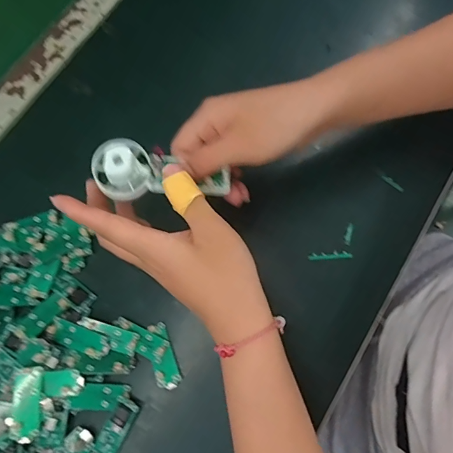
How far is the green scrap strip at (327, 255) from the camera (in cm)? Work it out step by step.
Endpoints: (307, 257), (352, 254)
True size ≈ 3.9 cm
Size in pixels = √((352 - 307)² + (257 - 254)²) = 45 px
Focal length ≈ 390 px
Distance = focal length × true size / size in pixels = 390 × 3.9 / 45 = 33.8 cm
